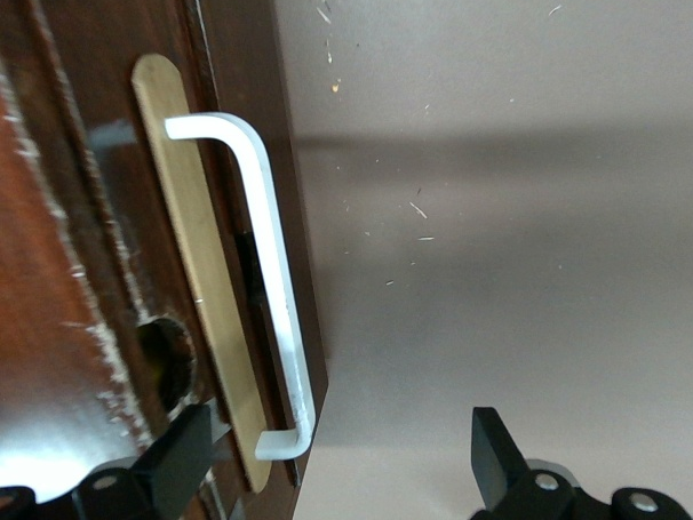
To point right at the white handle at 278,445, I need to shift 0.035 m left and 0.038 m down.
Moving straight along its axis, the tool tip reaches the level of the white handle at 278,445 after 0.050 m.
